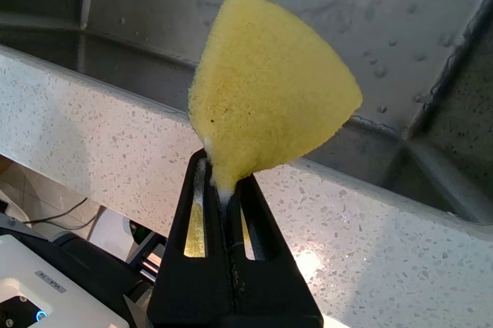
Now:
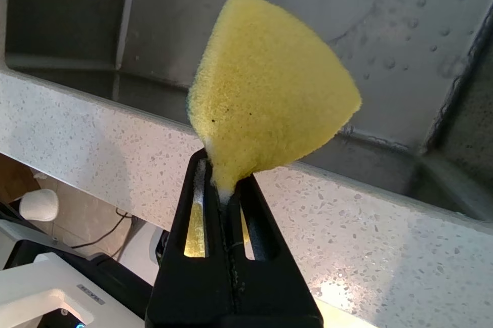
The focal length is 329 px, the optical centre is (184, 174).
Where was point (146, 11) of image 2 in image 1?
out of view
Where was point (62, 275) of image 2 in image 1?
[19, 260]
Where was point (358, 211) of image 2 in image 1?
[342, 208]
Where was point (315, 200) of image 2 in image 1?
[295, 194]
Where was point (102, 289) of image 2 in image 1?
[64, 274]
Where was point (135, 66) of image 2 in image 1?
[104, 28]
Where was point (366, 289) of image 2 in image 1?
[344, 291]
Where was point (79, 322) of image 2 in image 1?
[38, 310]
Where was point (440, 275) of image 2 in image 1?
[424, 280]
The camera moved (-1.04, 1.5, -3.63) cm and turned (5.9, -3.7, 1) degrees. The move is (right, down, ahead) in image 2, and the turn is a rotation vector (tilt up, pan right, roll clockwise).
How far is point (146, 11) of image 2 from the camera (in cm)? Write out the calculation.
Match in image 1: out of view, so can't triangulate
Depth by eye ≈ 51.9 cm
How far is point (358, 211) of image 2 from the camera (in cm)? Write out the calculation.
Match in image 1: (342, 208)
Lens distortion: small
With the camera's turn undone = (342, 208) rotated by (-5.9, 3.7, -1) degrees = (373, 241)
Parallax in y = 241 - 211 = 30 px
Pixels from centre = 241 - 174 = 67 px
Depth = (focal length × move down - pixels from centre × move ahead) / parallax = (329 × 1.5 - 67 × (-3.63)) / 30 = (493.5 - (-243.21)) / 30 = 736.71 / 30 = 24.6 cm
